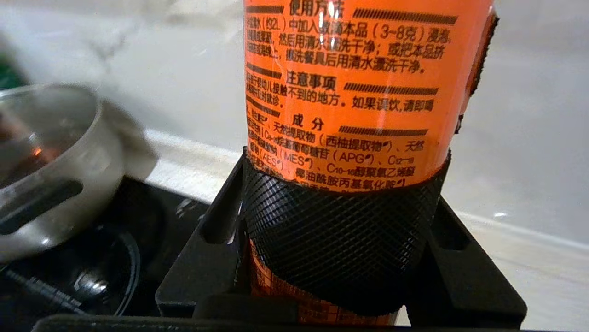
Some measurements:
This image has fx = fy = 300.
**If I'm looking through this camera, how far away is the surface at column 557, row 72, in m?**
0.224 meters

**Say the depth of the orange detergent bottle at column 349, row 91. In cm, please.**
5.6 centimeters

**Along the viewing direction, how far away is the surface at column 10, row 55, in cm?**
50.3 centimeters

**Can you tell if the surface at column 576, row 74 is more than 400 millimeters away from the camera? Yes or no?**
no

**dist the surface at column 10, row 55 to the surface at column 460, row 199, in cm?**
73.2 centimeters

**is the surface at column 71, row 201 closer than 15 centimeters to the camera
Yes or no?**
no

